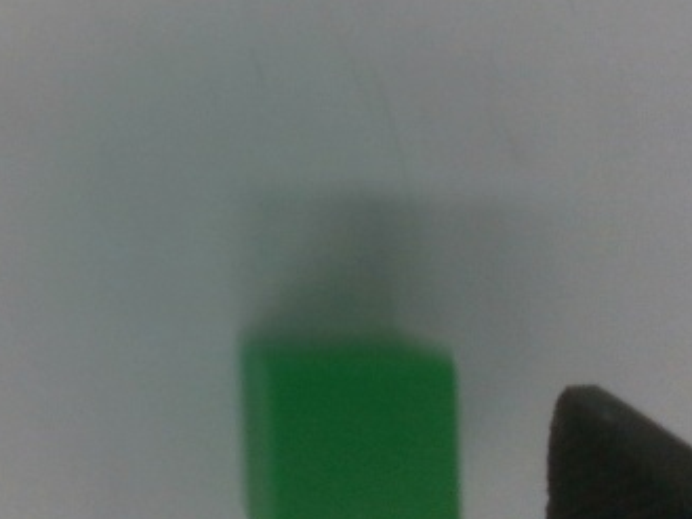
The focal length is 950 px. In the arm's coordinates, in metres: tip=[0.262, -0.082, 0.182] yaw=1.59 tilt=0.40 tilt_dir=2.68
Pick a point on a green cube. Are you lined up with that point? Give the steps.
Green cube: at (348, 398)
Where the gripper would land: (140, 326)
Error right in the picture: about 0.047 m
Error up in the picture: about -0.015 m
Picture right, in the arm's axes = (cos(yaw), sin(yaw)) = (cos(1.59), sin(1.59)) = (-0.019, 1.000)
Picture up, in the arm's axes = (-sin(yaw), cos(yaw)) = (-1.000, -0.019)
Move = error right * picture right + error up * picture up = 0.047 * (-0.019, 1.000) + (-0.015) * (-1.000, -0.019) = (0.014, 0.047) m
Target = tip + move = (0.262, -0.082) + (0.014, 0.047) = (0.276, -0.035) m
Distance to move = sqrt(0.014^2 + 0.047^2) = 0.049 m
Lined up (within 0.02 m)? 0.049 >= 0.02, so no
